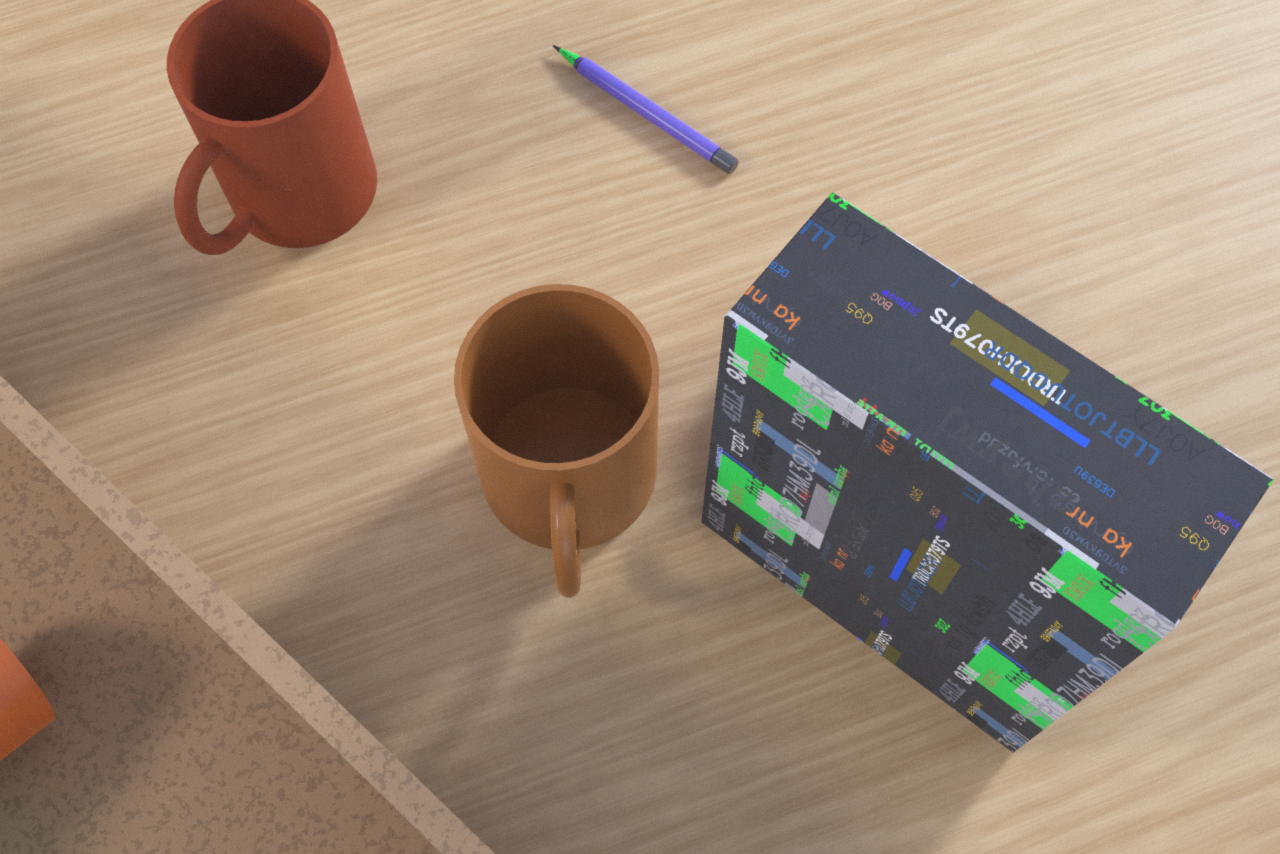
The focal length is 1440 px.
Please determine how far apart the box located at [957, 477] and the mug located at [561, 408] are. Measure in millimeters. The distance is about 271 millimetres.
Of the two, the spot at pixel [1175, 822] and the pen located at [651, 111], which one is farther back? The pen located at [651, 111] is farther.
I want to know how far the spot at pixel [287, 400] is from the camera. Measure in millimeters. Close to 694 millimetres.
